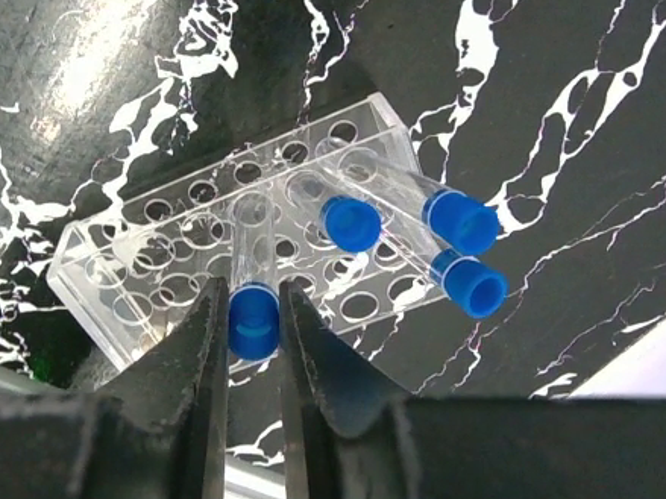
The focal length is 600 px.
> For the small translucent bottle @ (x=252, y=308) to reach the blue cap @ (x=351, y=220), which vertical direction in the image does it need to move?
up
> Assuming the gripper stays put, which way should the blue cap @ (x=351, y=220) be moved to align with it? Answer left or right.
left
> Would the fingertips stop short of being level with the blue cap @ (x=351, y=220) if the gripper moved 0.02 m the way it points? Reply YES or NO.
NO
